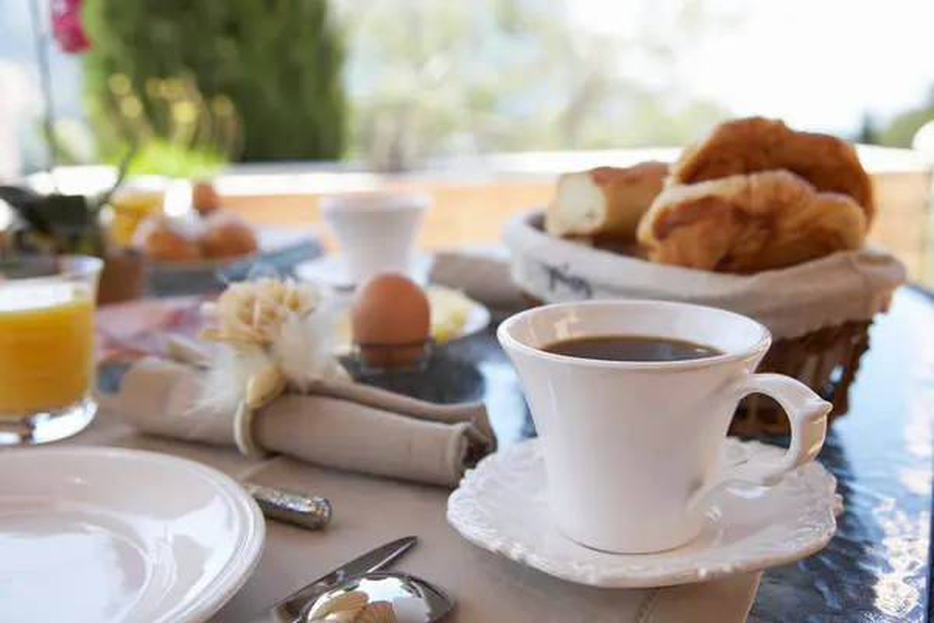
Looking through the camera, the white coffee cup at (646, 419) is about 57cm away.
Between the basket of croissants at (727, 248) and the white saucer at (718, 549), the one that comes first in depth is the white saucer.
The estimated depth of the folded cloth napkin from the camera is 70cm.
Point (584, 522) is at a depth of 59cm.
The z-distance from the camera to the wicker basket at (785, 357) is 71cm.
Given point (206, 450) and point (475, 505), the farther one from the lens is point (206, 450).
In camera coordinates, point (818, 514) has a depth of 59cm.
